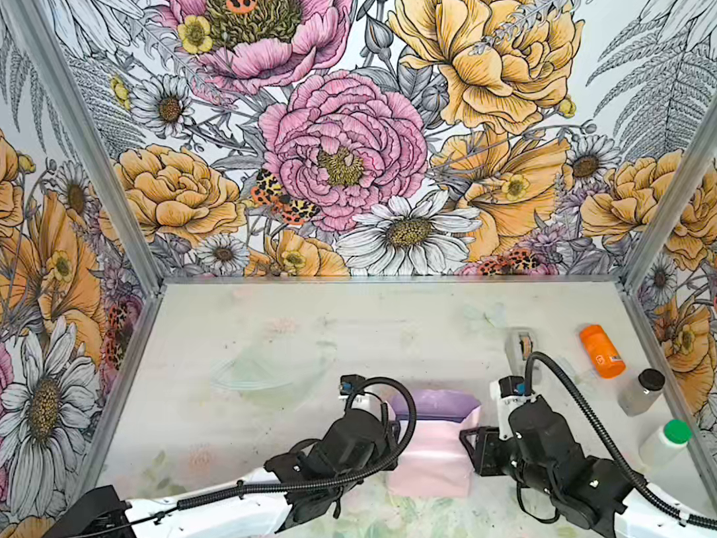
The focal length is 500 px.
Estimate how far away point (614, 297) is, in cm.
123.4
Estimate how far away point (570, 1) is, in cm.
83.4
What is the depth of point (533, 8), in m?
0.842
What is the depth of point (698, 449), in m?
1.008
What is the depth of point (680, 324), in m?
1.105
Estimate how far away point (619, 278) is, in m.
1.283
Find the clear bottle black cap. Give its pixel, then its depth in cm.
(636, 398), 96.3 cm
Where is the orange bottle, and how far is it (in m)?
(608, 362), 1.035 m
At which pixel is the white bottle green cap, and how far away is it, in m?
(666, 444), 0.869 m
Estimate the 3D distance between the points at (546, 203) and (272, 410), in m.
0.746
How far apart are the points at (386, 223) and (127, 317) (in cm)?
64.3
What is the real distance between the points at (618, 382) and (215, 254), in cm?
96.1
